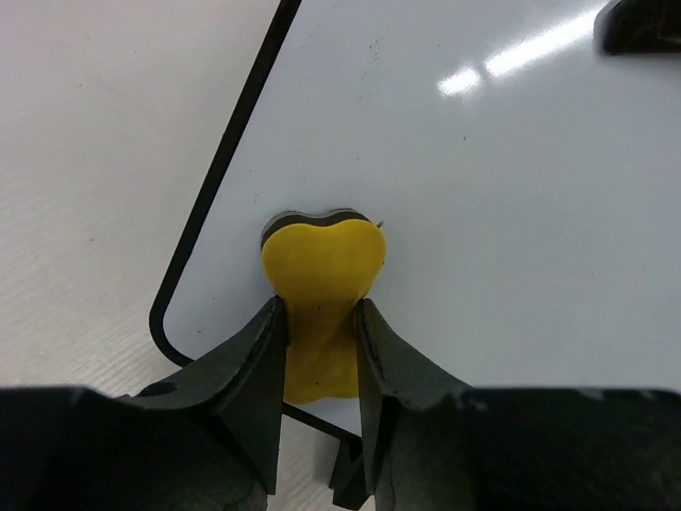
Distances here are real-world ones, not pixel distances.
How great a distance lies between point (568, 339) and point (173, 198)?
0.194 metres

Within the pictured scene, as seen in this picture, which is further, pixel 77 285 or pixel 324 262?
pixel 77 285

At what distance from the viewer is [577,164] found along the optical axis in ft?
0.469

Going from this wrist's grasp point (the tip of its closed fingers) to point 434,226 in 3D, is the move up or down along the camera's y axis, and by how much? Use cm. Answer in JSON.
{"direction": "up", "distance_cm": 2.9}

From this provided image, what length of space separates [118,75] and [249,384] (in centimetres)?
21.0

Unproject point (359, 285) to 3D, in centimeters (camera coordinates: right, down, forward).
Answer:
(0.7, 0.8, 14.0)

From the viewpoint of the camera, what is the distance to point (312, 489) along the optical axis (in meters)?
0.202

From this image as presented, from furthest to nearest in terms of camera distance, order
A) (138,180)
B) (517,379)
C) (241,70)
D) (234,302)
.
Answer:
(241,70) → (138,180) → (517,379) → (234,302)

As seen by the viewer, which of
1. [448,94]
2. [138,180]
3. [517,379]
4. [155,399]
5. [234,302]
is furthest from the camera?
[138,180]

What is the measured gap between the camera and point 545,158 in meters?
0.141

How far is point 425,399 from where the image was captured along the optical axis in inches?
2.65

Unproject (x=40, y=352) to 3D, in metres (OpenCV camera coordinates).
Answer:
(-0.129, 0.040, 0.179)

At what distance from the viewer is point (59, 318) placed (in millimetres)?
184

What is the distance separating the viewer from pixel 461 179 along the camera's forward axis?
0.141 meters

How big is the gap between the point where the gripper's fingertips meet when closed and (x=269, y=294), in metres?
0.021

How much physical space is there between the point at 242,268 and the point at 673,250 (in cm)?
16.3

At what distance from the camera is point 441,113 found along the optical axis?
5.22 inches

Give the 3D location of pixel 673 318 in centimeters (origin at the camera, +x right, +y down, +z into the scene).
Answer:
(13.7, 2.4, 17.0)

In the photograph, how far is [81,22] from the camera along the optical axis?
0.720 ft

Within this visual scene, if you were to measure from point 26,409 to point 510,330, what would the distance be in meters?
0.162

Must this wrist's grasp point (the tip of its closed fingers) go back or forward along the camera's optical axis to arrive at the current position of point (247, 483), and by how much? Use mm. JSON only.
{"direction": "back", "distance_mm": 72}

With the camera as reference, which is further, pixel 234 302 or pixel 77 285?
pixel 77 285

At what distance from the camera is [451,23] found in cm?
12.3

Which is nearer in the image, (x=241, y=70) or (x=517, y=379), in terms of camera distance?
(x=517, y=379)

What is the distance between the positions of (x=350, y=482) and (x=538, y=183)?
0.145 metres

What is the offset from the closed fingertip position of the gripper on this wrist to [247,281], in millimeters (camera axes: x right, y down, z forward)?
(-28, -10, 1)

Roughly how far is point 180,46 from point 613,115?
218 millimetres
